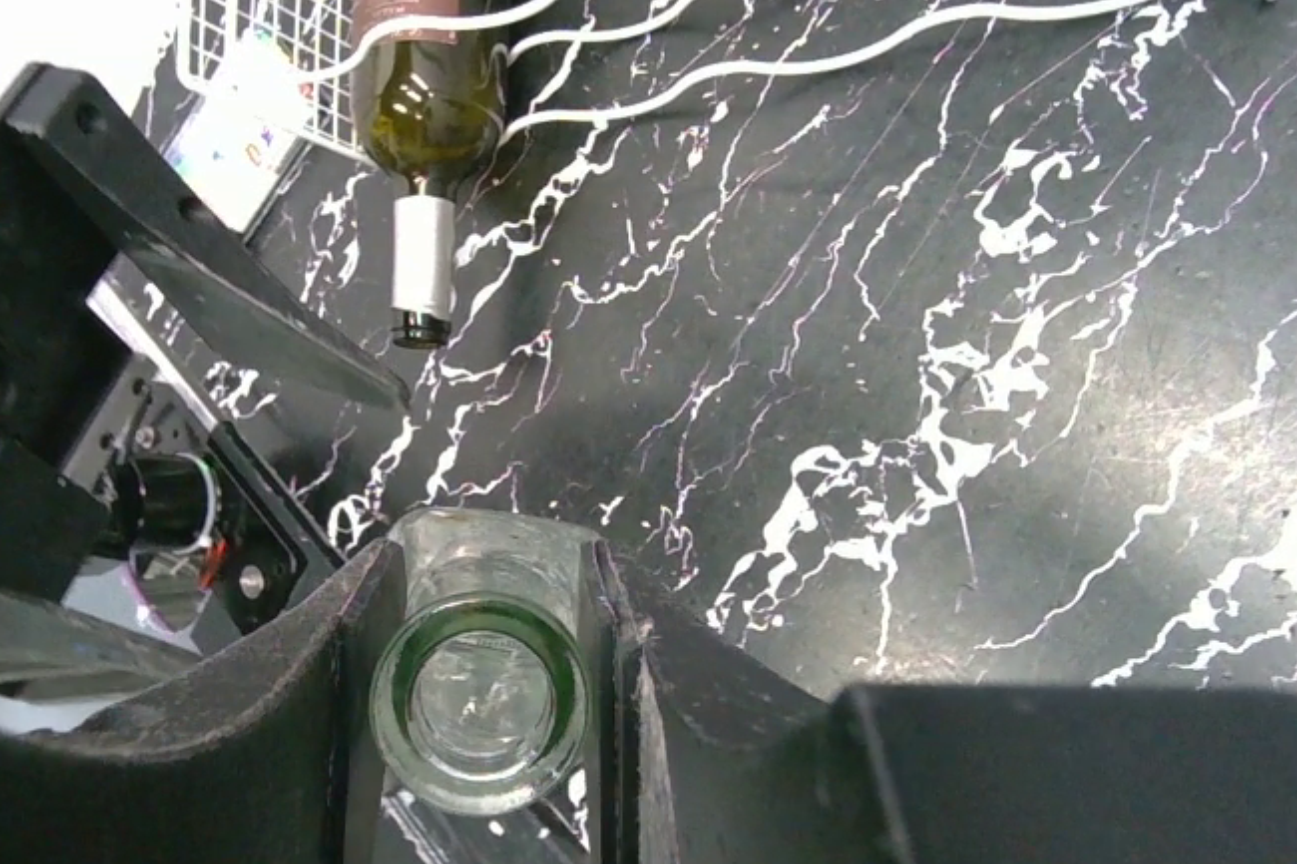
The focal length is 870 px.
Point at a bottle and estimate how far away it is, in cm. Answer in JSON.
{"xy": [479, 685], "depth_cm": 12.5}
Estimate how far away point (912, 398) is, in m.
0.33
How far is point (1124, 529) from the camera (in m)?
0.29
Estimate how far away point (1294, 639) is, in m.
0.27
